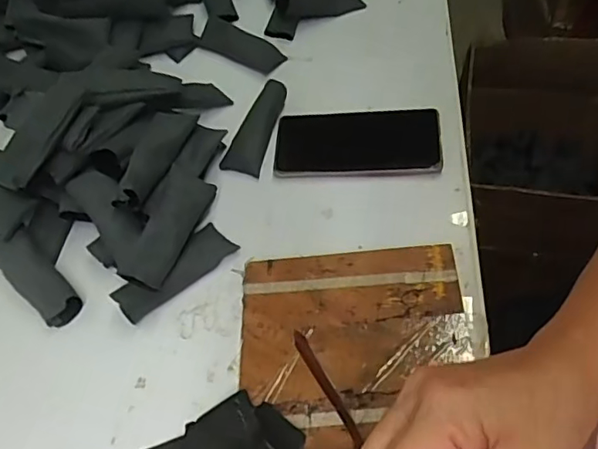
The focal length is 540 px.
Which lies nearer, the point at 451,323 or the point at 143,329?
the point at 451,323

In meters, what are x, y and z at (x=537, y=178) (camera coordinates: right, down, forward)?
(0.497, -0.095, 1.091)

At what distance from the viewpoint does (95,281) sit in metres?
0.491

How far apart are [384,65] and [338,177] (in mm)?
213

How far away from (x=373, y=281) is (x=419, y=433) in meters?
0.230

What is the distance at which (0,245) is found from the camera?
19.66 inches

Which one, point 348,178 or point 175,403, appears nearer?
point 175,403

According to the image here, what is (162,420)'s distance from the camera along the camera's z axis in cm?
42.8

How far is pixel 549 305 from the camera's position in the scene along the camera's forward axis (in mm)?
522

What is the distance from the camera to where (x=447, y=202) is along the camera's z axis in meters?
0.484

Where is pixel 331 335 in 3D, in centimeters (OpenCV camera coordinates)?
(2.6, 8.6, 42.8)

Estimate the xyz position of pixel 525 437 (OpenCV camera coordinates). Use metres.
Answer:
(0.093, 0.087, 0.217)

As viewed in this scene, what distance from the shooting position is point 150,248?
45.8 cm

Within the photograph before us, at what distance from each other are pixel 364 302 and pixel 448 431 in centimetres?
22.1

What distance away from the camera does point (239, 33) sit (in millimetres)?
619

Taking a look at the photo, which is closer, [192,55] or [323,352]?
[323,352]

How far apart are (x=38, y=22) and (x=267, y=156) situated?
0.304 m

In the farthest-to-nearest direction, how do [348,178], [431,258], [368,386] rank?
[348,178], [431,258], [368,386]

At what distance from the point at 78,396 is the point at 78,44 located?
1.221 ft

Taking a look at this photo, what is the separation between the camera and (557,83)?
98.1 centimetres

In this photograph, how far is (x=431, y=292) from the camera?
0.435 meters

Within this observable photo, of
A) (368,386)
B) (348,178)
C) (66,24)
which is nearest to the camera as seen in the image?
(368,386)

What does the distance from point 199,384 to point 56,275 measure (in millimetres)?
164
